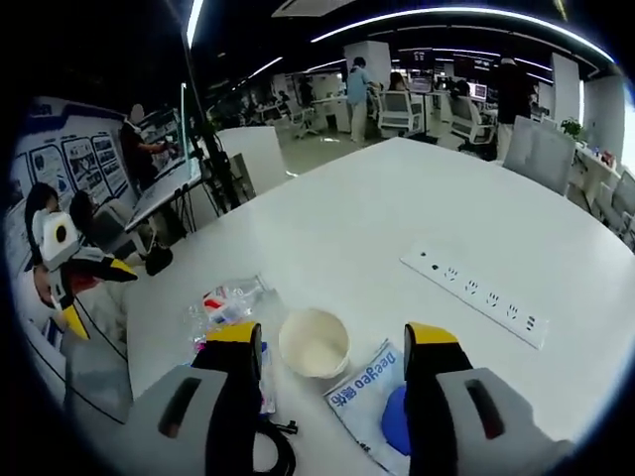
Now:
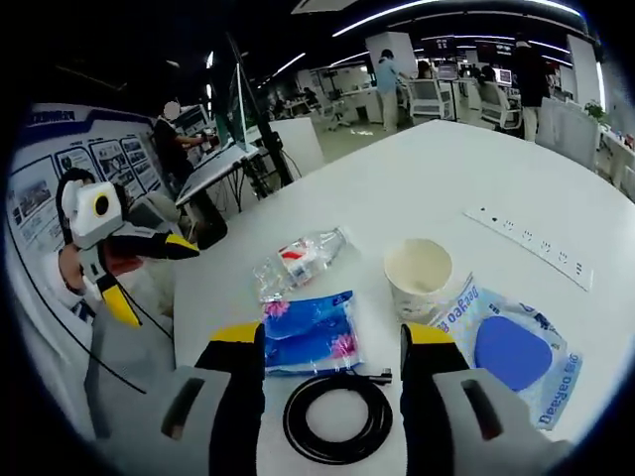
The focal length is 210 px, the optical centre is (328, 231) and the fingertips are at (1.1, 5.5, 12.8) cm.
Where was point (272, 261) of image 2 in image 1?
[197, 307]
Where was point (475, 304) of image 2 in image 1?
[389, 371]
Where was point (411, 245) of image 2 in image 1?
[306, 319]
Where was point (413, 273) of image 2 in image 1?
[308, 346]
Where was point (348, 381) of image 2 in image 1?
[262, 426]
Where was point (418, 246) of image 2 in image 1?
[313, 320]
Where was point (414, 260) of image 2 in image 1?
[309, 334]
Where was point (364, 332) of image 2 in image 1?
[277, 383]
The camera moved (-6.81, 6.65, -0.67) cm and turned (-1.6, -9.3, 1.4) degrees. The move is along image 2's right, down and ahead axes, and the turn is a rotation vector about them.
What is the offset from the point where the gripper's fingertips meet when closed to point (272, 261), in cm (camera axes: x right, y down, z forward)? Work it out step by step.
In image 1: (197, 307)
Lens distortion: too large to triangulate
Estimated depth ≈ 28.6 cm
Right of the camera ≈ -7.8 cm
Down from the camera ≈ 4.2 cm
From the fingertips = (right, down, depth) - fingertips = (-7.8, 4.2, 28.6) - (1.1, 5.5, 12.8) = (-8.9, -1.3, 15.8) cm
Between the fingers? no
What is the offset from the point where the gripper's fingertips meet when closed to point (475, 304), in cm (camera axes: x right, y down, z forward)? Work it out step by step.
In image 1: (389, 371)
Lens distortion: too large to triangulate
Estimated depth ≈ 19.0 cm
Right of the camera ≈ 17.3 cm
Down from the camera ≈ 8.6 cm
From the fingertips = (right, down, depth) - fingertips = (17.3, 8.6, 19.0) - (1.1, 5.5, 12.8) = (16.2, 3.1, 6.2) cm
Between the fingers? no
